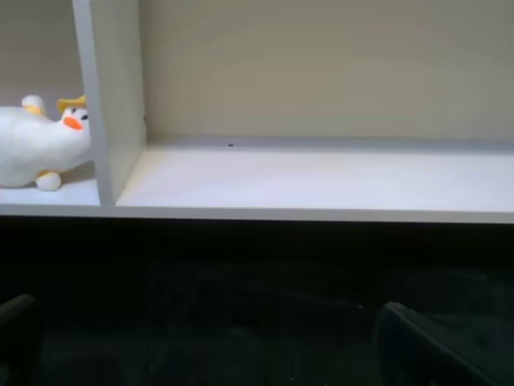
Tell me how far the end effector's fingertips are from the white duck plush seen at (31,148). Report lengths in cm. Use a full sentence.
The white duck plush seen at (31,148) is located 26.2 centimetres from the end effector's fingertips.
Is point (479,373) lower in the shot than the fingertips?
Yes.
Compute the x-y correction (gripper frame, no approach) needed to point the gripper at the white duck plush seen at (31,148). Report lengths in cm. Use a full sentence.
In the end effector's frame, pointing the fingers straight at the white duck plush seen at (31,148) calls for a shift of 15.7 centimetres left and 3.2 centimetres down.
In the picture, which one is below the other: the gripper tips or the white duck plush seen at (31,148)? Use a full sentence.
The gripper tips appear below the white duck plush seen at (31,148) in the picture.
